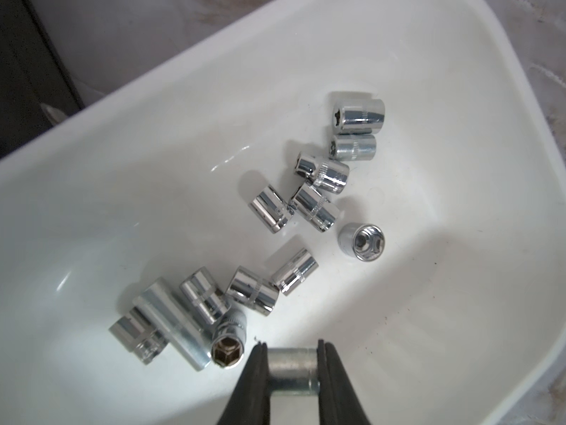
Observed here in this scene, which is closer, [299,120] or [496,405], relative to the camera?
[496,405]

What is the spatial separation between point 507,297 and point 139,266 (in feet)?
0.610

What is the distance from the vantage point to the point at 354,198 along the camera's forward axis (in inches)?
5.54

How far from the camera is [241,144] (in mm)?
129

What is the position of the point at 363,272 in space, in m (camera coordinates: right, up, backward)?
(0.049, -0.035, -0.143)

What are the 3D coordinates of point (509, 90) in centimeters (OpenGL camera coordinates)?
(8.5, 4.3, -8.7)

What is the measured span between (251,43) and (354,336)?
5.79 inches

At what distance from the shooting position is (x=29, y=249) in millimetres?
94

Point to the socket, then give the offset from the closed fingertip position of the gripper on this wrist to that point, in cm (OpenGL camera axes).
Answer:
(292,379), offset (-0.1, 0.0, 1.4)

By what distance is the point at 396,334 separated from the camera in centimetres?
13.9

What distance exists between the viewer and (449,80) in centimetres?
10.2

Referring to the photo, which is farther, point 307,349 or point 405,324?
point 405,324

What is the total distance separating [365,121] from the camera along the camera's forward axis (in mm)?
128

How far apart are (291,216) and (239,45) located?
0.254ft

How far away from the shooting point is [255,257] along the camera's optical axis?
0.440 feet

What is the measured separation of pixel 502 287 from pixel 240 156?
150 millimetres

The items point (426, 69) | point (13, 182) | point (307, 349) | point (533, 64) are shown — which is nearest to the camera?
point (13, 182)

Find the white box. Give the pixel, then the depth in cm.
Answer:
(472, 147), 11.0 cm

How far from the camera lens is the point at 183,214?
128 millimetres
